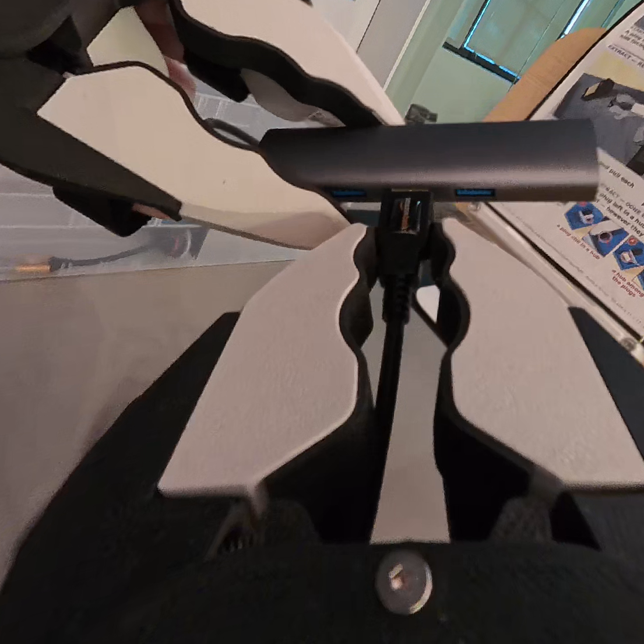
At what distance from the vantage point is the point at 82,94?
13.1cm

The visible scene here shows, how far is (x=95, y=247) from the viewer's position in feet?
1.22

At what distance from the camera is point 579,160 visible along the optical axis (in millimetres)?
119

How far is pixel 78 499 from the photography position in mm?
74

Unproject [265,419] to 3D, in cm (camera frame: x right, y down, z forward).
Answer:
(-0.7, 1.4, 7.9)

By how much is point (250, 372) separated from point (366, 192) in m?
0.08

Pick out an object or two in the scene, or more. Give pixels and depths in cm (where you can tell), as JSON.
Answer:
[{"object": "black USB plug", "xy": [404, 210], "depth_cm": 13.2}, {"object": "clear plastic box", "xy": [33, 240]}]

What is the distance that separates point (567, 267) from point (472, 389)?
0.38 meters

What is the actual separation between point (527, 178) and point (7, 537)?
277 millimetres

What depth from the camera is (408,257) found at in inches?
4.92

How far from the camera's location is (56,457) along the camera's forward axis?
293 mm

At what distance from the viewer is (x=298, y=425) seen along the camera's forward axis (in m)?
0.08

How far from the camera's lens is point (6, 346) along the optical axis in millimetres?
328

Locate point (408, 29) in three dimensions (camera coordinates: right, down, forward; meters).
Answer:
(0.608, -2.033, 2.936)
